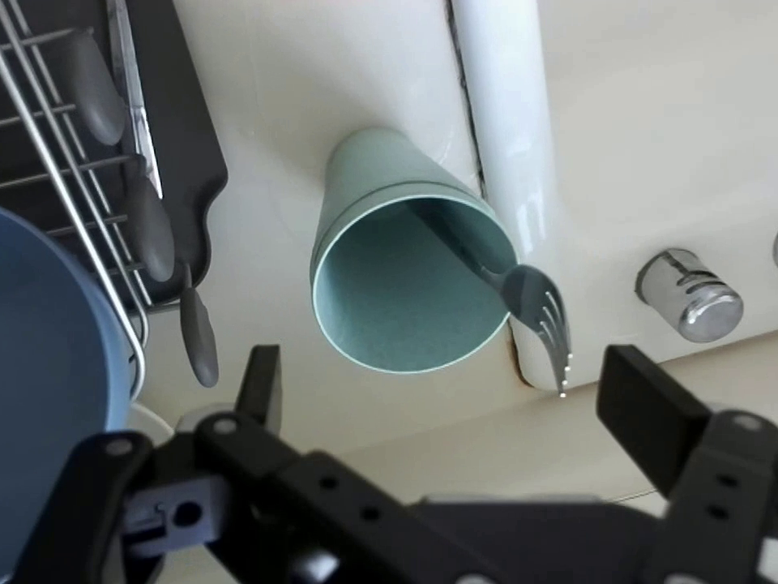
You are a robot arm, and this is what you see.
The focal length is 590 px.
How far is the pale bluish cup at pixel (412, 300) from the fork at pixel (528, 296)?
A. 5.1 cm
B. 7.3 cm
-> B
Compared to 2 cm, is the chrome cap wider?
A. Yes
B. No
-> A
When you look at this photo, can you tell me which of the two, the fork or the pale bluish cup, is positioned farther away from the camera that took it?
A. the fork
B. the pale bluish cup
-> B
